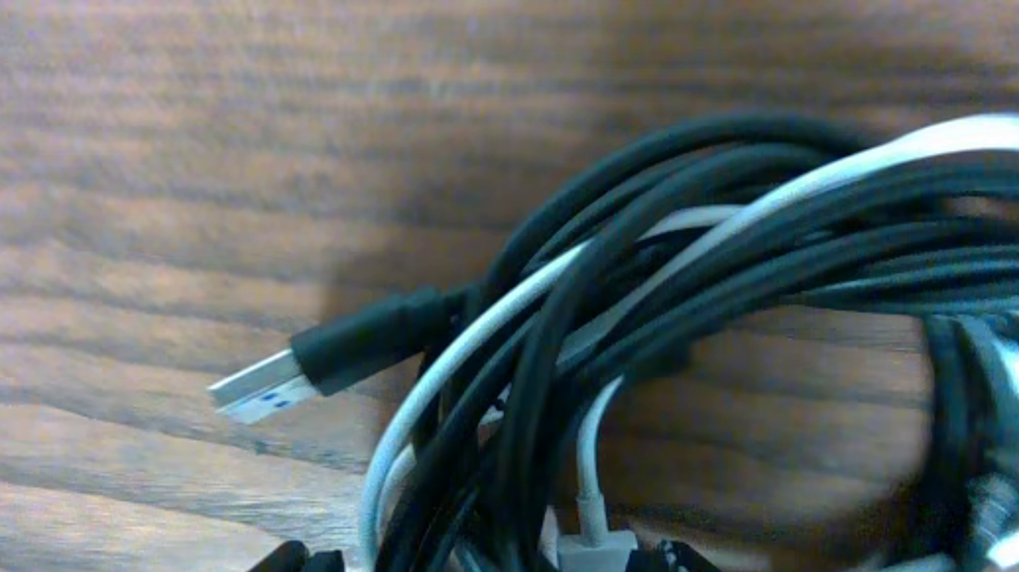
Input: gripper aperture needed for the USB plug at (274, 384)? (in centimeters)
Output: about 1.1 centimeters
